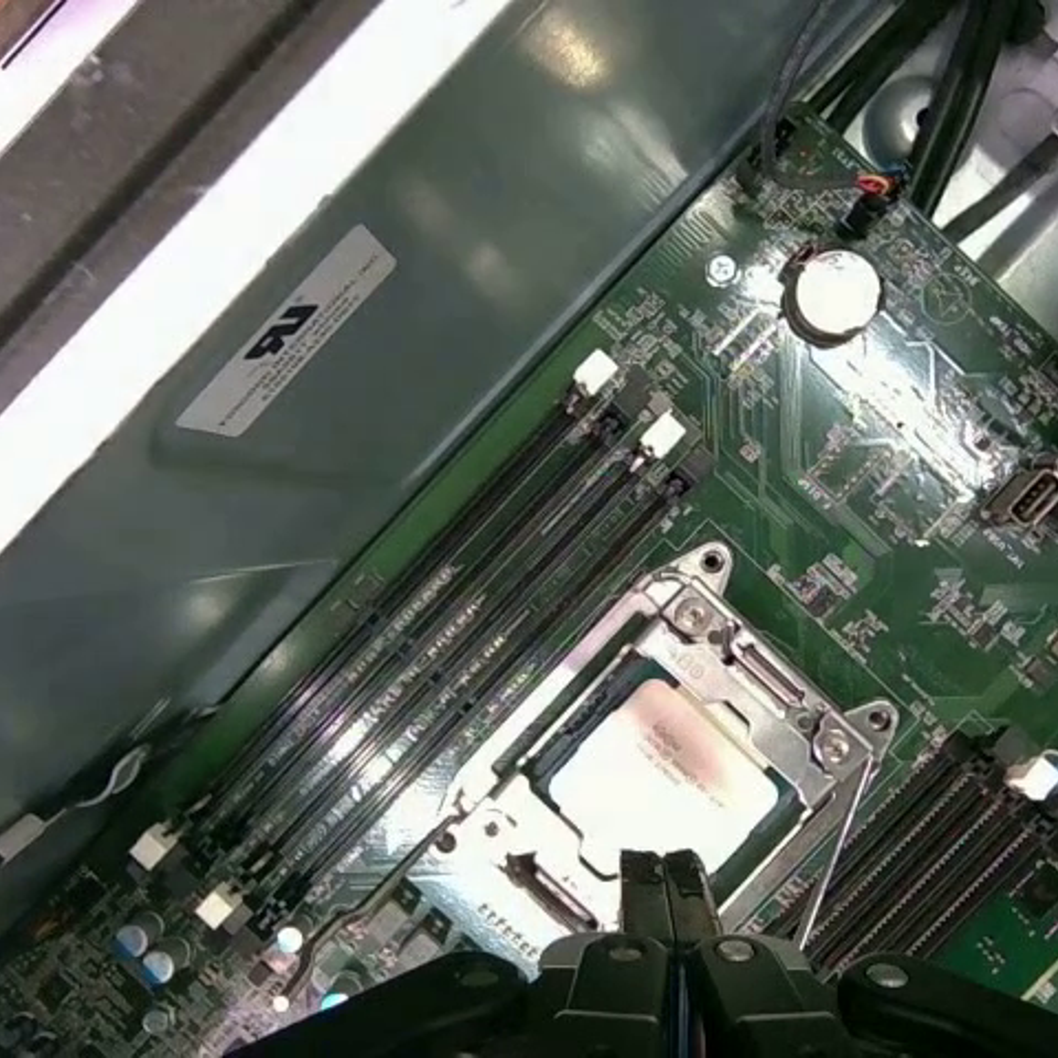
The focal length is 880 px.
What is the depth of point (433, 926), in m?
0.211
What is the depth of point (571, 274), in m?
0.184
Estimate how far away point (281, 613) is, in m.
0.206
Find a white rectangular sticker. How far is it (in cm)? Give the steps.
Position in the image: (360, 263)
Endpoints: (205, 431), (378, 241)
Apparent size = √((378 − 205)² + (431 − 241)²) = 257 px
Actual size ≈ 3.0 cm
Distance from the camera = focal length × actual size ÷ apparent size = 880 × 3.0 ÷ 257 = 10.3 cm
